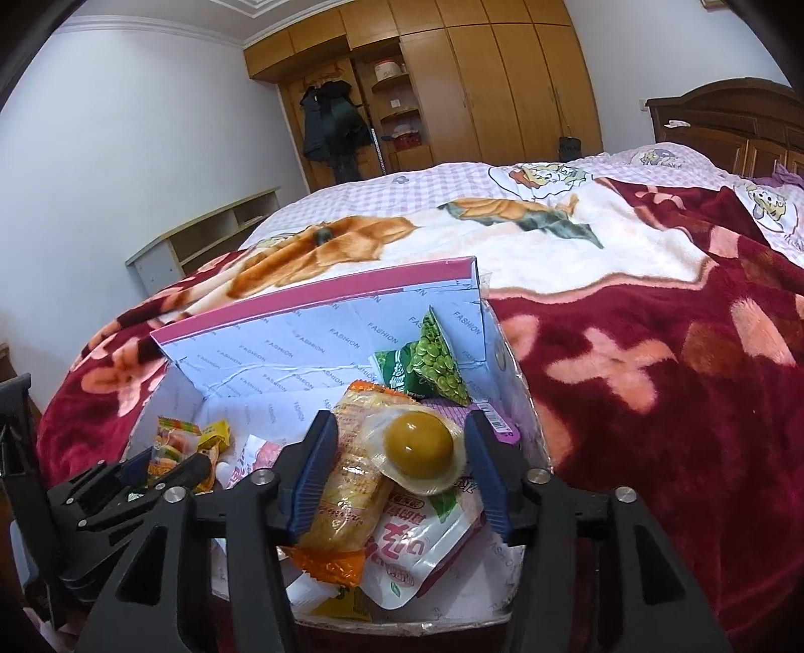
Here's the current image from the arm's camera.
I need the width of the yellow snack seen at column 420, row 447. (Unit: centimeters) About 2.7 centimeters, judging by the image.
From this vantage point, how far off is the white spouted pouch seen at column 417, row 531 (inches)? It's roughly 4.1 inches from the lens.
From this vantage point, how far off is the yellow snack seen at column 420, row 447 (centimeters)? The camera is 11.1 centimeters from the yellow snack seen at column 420, row 447.
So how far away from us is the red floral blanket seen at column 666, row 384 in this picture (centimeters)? Its depth is about 12.9 centimeters.
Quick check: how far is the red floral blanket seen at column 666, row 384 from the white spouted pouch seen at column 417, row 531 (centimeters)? Approximately 15.6 centimeters.
